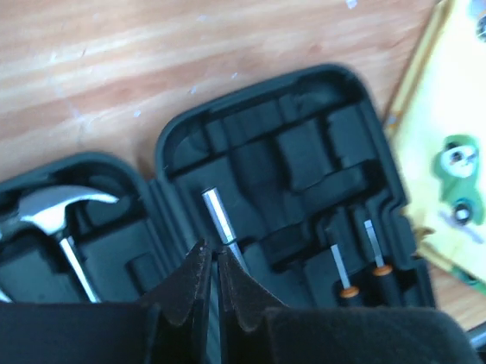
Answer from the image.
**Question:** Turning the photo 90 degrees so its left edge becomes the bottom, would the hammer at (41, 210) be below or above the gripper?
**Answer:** below

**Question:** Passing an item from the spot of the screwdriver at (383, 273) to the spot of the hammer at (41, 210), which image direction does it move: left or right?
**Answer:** left

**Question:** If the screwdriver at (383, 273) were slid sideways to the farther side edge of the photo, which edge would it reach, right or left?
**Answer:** left

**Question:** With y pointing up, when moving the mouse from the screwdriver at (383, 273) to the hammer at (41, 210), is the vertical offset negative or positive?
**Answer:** positive

